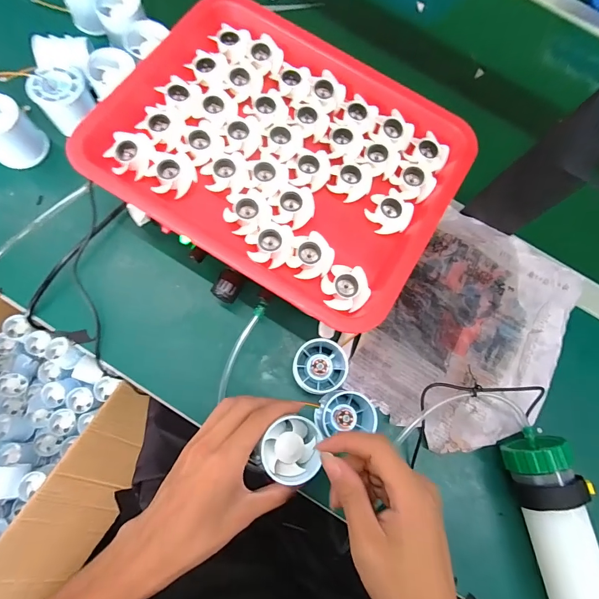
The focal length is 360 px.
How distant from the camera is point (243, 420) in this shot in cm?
27.8

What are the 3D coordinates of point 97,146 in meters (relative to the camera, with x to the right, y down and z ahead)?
(-0.189, -0.143, 0.348)

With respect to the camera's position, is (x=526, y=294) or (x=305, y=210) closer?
(x=305, y=210)

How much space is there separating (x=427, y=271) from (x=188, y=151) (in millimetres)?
284

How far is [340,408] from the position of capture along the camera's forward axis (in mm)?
358

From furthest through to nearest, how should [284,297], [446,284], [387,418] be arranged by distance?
1. [446,284]
2. [387,418]
3. [284,297]

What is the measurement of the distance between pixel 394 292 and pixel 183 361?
0.236 meters

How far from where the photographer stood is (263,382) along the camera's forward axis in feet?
1.248

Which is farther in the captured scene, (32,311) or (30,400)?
(30,400)

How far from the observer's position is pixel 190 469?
26.4cm

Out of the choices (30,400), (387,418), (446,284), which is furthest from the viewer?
(30,400)

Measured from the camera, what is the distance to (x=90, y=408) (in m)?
0.747

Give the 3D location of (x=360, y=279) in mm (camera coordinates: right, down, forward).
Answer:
(57, -18, 332)

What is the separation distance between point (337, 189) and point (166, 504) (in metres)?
0.312

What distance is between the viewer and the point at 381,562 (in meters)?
0.207

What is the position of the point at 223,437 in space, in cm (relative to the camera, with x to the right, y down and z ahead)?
(-5.7, 10.5, 26.8)

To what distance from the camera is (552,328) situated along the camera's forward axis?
414mm

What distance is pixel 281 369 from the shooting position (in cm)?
38.6

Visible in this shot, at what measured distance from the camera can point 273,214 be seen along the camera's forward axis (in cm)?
35.4

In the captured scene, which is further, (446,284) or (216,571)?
(446,284)

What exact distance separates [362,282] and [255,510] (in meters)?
0.210

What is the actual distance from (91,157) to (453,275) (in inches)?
15.43

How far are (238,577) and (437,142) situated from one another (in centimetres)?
47.7
